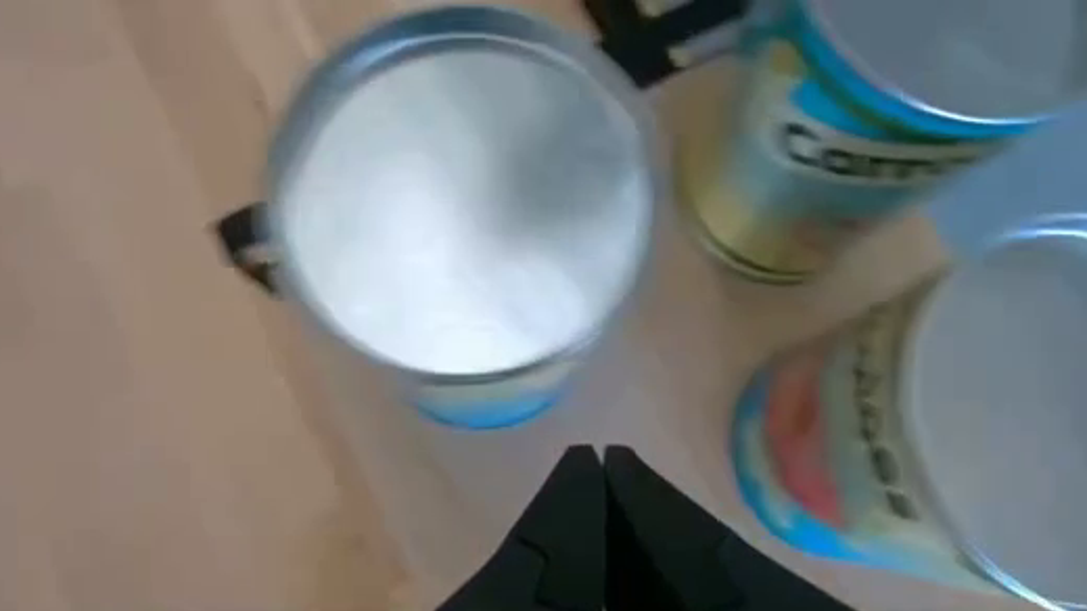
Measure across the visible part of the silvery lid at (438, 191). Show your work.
Physical span ≈ 6.5 cm
Edges: (275, 185), (653, 199)
Apparent span = √((653 − 275)² + (199 − 185)²) = 378 px
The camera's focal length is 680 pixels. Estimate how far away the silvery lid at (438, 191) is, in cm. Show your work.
Distance from the camera = focal length × physical span / apparent span = 680 × 6.5 / 378 = 11.7 cm
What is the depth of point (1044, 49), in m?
0.122
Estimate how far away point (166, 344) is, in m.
0.356
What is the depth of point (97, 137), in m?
0.376
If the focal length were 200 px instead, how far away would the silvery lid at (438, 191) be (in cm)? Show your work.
Distance from the camera = focal length × physical span / apparent span = 200 × 6.5 / 378 = 3.4 cm
